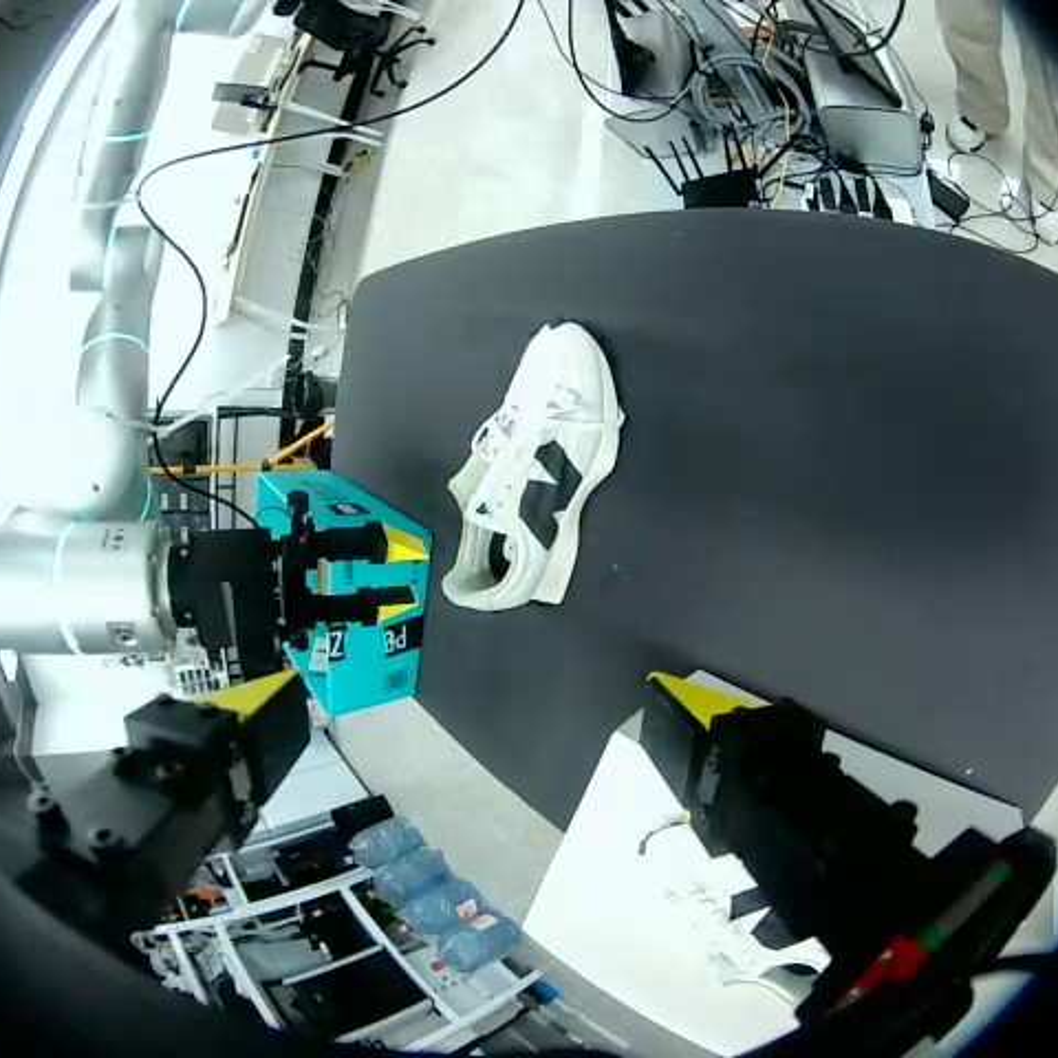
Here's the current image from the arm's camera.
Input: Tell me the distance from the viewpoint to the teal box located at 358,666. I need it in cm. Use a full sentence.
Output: The distance from the camera to the teal box located at 358,666 is 63.4 cm.
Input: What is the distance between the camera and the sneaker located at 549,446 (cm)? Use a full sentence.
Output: The sneaker located at 549,446 is at a depth of 41.6 cm.
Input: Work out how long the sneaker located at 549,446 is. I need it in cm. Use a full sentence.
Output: A ruler laid along the sneaker located at 549,446 would read about 27.5 cm.
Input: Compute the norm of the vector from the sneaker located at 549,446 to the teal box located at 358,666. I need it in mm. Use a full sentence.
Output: The distance separating the sneaker located at 549,446 and the teal box located at 358,666 is roughly 425 mm.
